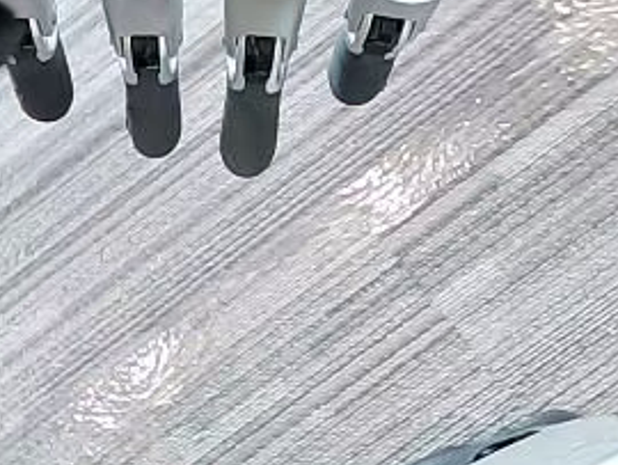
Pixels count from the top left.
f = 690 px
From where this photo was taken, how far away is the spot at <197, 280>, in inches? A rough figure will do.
I'd say 24 in.
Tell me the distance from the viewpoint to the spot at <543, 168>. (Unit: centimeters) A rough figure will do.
That's 59 cm.
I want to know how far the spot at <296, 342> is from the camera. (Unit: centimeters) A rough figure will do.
The depth is 58 cm.
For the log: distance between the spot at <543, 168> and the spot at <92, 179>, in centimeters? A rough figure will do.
Straight line: 39 cm.
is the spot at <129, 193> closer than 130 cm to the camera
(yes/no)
yes
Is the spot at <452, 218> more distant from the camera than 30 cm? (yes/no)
yes
